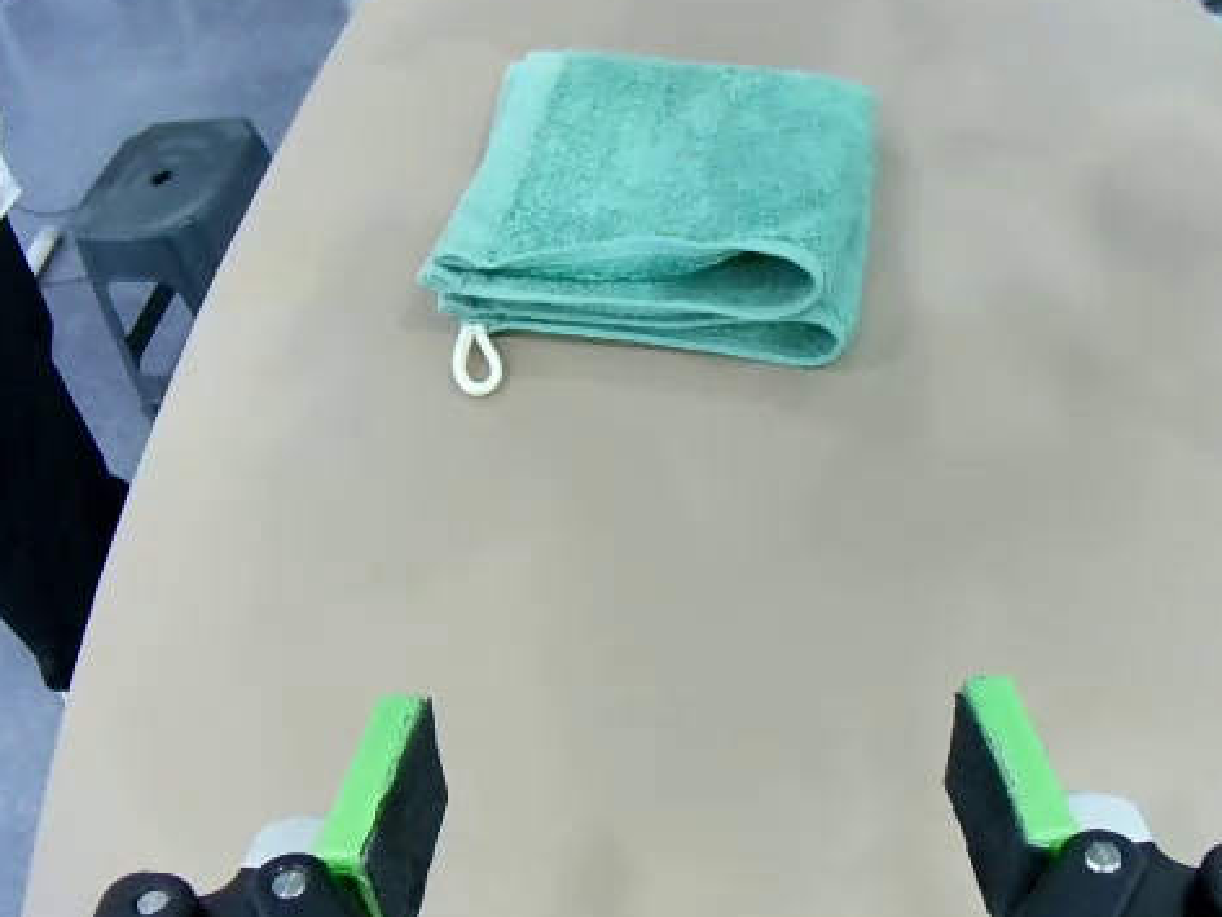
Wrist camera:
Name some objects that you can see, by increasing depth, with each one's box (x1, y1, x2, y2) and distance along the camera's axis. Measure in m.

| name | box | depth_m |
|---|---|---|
| green towel | [419, 52, 875, 365] | 0.388 |
| gray plastic stool | [67, 119, 272, 412] | 1.134 |

